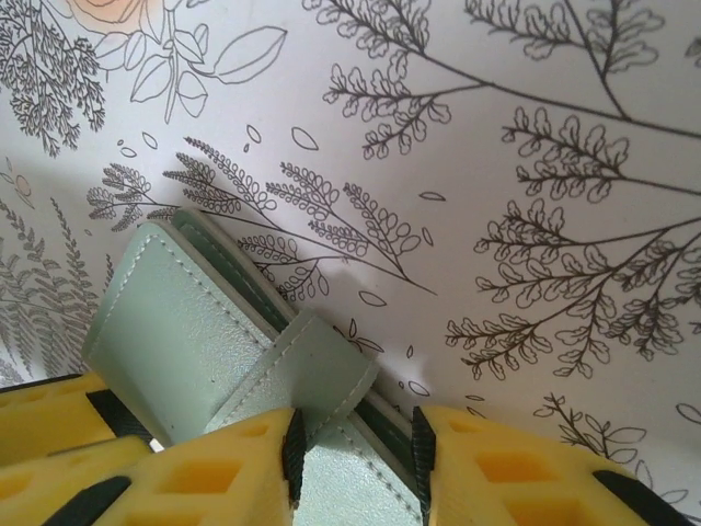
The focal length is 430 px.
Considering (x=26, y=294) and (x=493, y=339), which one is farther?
(x=26, y=294)

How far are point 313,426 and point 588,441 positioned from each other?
0.181 feet

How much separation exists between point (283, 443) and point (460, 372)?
4.0 cm

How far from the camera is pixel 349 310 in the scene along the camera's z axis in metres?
0.10

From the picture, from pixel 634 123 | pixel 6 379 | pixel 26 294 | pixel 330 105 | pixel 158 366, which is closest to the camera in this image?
pixel 634 123

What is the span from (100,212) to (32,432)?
0.241ft

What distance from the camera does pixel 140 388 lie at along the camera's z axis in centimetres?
11.7

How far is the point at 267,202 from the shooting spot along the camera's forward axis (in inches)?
3.89

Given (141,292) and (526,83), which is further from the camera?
(141,292)

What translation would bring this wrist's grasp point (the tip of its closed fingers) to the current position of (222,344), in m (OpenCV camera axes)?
(-0.030, -0.017, 0.002)

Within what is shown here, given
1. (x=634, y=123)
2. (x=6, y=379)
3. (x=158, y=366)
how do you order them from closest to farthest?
(x=634, y=123) → (x=158, y=366) → (x=6, y=379)

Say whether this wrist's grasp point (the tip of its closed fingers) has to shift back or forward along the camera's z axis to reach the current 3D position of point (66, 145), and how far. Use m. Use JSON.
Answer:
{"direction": "forward", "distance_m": 0.034}

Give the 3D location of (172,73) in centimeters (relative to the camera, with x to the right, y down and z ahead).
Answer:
(-4.2, -4.4, 9.9)

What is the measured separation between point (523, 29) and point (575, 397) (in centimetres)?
6.5

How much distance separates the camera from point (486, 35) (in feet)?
0.22

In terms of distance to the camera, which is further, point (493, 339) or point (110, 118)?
point (110, 118)

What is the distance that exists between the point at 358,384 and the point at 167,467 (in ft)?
0.13

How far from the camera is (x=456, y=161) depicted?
0.08 m

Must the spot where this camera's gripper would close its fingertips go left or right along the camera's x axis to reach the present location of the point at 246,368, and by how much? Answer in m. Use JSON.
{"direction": "left", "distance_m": 0.025}

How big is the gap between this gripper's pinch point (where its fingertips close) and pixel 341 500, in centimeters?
2.0

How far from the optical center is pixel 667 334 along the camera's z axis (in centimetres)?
7.0

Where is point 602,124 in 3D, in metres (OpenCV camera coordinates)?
(0.037, -0.021, 0.064)

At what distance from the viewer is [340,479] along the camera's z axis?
0.312ft

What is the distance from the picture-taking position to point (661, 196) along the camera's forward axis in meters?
0.06

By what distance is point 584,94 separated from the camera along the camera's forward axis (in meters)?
0.06

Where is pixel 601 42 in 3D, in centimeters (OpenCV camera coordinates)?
(3.5, -3.1, 6.0)

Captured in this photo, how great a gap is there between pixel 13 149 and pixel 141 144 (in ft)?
0.21
